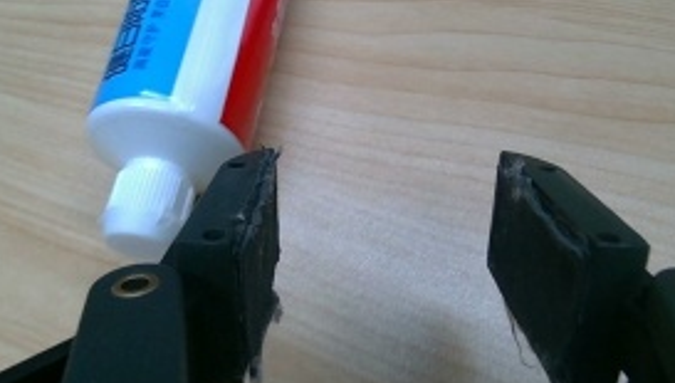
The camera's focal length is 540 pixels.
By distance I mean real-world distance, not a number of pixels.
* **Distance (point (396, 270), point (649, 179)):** 7.6 cm
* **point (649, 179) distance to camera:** 14.6 cm
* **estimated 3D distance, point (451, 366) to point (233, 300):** 6.7 cm
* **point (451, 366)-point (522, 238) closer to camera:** point (522, 238)
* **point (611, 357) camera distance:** 7.6 cm
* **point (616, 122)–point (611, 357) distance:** 10.1 cm
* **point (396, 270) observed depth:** 13.4 cm
